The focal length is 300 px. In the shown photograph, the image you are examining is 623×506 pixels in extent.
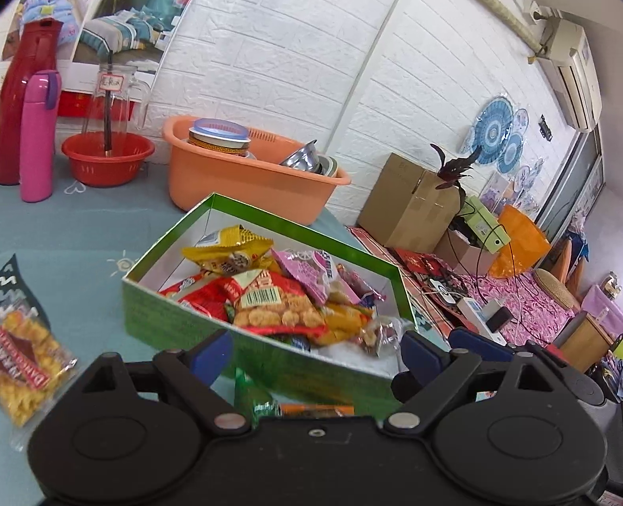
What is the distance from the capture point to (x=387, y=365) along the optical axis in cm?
27.9

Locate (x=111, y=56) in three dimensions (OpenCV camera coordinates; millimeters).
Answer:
(-362, -358, 348)

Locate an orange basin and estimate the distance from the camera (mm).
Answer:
(238, 180), 405 mm

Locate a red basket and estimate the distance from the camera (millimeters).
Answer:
(106,160), 354 millimeters

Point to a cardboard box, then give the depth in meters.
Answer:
(409, 200), 0.754 meters

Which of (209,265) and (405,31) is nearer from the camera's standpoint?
(209,265)

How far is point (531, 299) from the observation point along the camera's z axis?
1.090 meters

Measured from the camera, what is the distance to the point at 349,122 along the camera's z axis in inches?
27.54

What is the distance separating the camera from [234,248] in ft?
0.930

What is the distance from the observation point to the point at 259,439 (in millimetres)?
53

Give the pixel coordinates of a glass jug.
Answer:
(112, 96)

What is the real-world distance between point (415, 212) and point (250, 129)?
0.488 meters

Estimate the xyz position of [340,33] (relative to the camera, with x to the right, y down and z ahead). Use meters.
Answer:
(0.063, -0.504, 0.537)

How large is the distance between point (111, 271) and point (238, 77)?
46.3cm

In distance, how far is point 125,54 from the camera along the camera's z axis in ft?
1.209

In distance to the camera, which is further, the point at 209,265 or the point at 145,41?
the point at 145,41

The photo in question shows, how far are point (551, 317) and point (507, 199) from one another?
63.9cm

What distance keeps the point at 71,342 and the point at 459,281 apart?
0.945 metres

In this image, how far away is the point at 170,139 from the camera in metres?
0.348

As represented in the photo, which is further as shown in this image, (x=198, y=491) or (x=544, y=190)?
(x=544, y=190)

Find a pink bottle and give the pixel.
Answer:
(38, 136)

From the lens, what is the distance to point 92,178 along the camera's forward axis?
372 millimetres

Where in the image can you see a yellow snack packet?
(20, 366)
